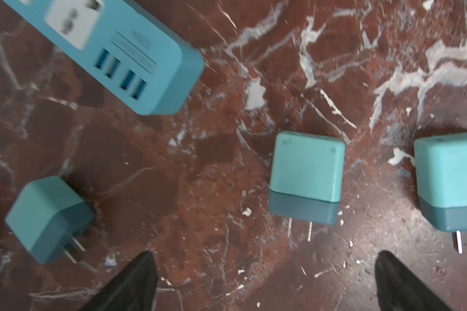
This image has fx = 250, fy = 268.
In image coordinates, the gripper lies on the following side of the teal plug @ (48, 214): right.
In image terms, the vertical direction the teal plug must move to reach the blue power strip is up.
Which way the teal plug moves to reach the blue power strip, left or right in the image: right.
